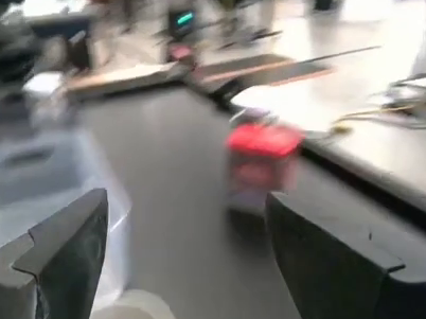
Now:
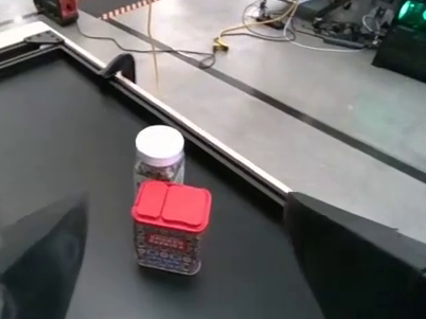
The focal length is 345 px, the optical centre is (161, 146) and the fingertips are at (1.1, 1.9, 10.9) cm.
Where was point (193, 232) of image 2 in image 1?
[276, 156]
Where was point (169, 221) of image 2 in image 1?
[257, 146]
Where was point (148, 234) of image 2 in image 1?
[240, 166]
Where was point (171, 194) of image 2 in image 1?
[261, 134]
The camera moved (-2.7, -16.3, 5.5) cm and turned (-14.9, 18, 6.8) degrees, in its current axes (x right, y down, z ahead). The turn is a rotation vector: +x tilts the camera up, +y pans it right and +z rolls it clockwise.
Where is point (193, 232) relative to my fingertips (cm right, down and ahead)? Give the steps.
In image 1: (276, 156)
Lens distortion: small
With the camera's turn undone = (276, 156) rotated by (14.9, -18, -6.8) degrees = (160, 59)
Parallax in y = 59 - 232 = -173 px
Pixels from centre = 59 - 146 = -87 px
Depth = (focal length * move down - pixels from centre * move ahead) / parallax = (345 * (-16.3) - (-87) * 5.5) / (-173) = (-5623.5 - (-478.5)) / (-173) = -5145 / (-173) = 29.7 cm
Right of the camera = (x - centre x) * depth / focal length = (193 - 161) * 29.7 / 345 = 2.8 cm
Down from the camera = (y - centre y) * depth / focal length = (232 - 146) * 29.7 / 345 = 7.4 cm
Offset = (right, down, depth) - fingertips = (2.8, 7.4, 29.7) - (1.1, 1.9, 10.9) = (1.7, 5.5, 18.8) cm
Would the fingertips close on that exact spot? no
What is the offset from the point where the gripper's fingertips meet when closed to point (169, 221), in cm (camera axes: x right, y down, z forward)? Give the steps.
In image 1: (257, 146)
Lens distortion: small
With the camera's turn undone = (257, 146) rotated by (14.9, -18, -6.8) degrees = (141, 50)
Parallax in y = 50 - 221 = -171 px
Pixels from centre = 50 - 146 = -96 px
Depth = (focal length * move down - pixels from centre * move ahead) / parallax = (345 * (-16.3) - (-96) * 5.5) / (-171) = (-5623.5 - (-528)) / (-171) = -5095.5 / (-171) = 29.8 cm
Right of the camera = (x - centre x) * depth / focal length = (169 - 161) * 29.8 / 345 = 0.7 cm
Down from the camera = (y - centre y) * depth / focal length = (221 - 146) * 29.8 / 345 = 6.5 cm
Offset = (right, down, depth) - fingertips = (0.7, 6.5, 29.8) - (1.1, 1.9, 10.9) = (-0.4, 4.6, 18.9) cm
Would the fingertips close on that exact spot? no
